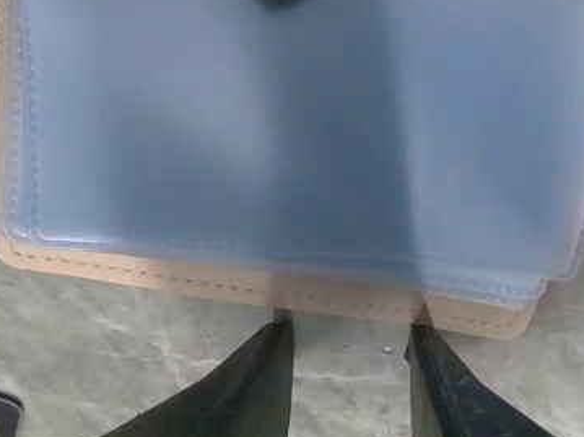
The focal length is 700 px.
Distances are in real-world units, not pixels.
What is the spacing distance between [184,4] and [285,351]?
6.4cm

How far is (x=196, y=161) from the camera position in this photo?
128 mm

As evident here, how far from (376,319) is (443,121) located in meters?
0.05

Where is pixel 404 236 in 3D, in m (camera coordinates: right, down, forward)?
(0.021, 0.003, 0.131)

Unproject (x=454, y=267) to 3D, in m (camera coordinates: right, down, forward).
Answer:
(0.032, 0.010, 0.135)

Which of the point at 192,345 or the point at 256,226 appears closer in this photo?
the point at 256,226

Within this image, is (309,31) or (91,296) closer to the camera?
(309,31)

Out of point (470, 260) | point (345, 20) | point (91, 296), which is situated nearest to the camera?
point (345, 20)

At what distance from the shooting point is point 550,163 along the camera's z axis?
12.2 cm

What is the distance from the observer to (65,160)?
133mm

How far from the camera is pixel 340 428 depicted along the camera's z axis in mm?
166

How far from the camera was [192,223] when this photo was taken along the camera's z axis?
13.4cm

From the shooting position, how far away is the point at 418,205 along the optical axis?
0.13 meters

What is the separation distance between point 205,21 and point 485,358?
0.09 m

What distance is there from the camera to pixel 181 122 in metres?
0.12

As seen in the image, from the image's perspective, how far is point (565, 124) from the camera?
118 millimetres

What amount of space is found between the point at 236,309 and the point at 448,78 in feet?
0.22

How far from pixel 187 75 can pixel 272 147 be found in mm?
18

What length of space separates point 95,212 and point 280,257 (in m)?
0.04

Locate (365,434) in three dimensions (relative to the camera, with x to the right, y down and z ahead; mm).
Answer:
(18, 52, 166)

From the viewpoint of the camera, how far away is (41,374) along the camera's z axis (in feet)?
0.55

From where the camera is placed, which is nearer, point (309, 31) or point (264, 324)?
point (309, 31)

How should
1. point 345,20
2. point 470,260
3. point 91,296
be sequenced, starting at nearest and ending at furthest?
point 345,20 → point 470,260 → point 91,296
